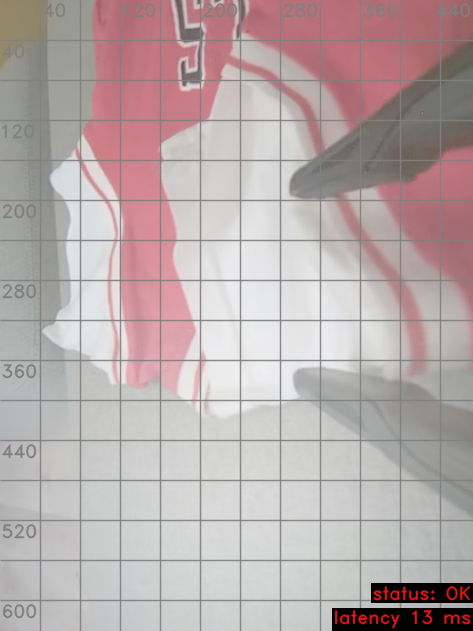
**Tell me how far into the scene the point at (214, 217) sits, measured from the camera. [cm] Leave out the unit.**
17.0

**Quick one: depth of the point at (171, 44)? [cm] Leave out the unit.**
21.7

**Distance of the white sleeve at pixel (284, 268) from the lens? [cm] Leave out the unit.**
15.1

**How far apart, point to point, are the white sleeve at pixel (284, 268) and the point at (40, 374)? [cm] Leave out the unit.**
47.9

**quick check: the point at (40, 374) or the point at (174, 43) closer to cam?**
point at (174, 43)

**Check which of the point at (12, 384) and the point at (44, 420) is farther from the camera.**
point at (44, 420)

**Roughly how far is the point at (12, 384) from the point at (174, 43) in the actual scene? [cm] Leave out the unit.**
49.7

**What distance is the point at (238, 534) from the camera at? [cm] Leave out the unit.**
18.6

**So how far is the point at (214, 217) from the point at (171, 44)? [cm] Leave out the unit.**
11.6

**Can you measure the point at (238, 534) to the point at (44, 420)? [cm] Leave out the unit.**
59.8

